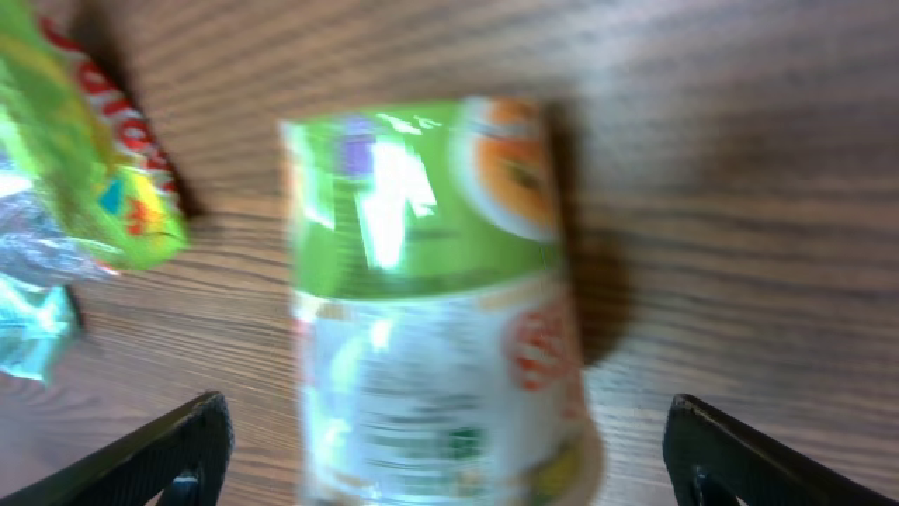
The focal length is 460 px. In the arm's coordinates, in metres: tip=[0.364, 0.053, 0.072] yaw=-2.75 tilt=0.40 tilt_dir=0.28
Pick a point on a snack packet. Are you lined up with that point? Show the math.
Snack packet: at (447, 420)
Spot straight below the gripper: (465, 384)
Offset right in the image ≈ -0.003 m
Offset up in the image ≈ -0.008 m
Image right, in the arm's axes = (cos(yaw), sin(yaw)) = (cos(-2.75), sin(-2.75)) = (-0.924, -0.382)
Image up, in the arm's axes = (-sin(yaw), cos(yaw)) = (0.382, -0.924)
Move = offset right * image right + offset up * image up = -0.003 * (-0.924, -0.382) + (-0.008) * (0.382, -0.924) = (0.000, 0.009) m
Goal = tip + move = (0.364, 0.053) + (0.000, 0.009) = (0.364, 0.062) m
Distance to move = sqrt(0.000^2 + 0.009^2) = 0.009 m
Lined up (within 0.02 m)? 0.009 < 0.02, so yes
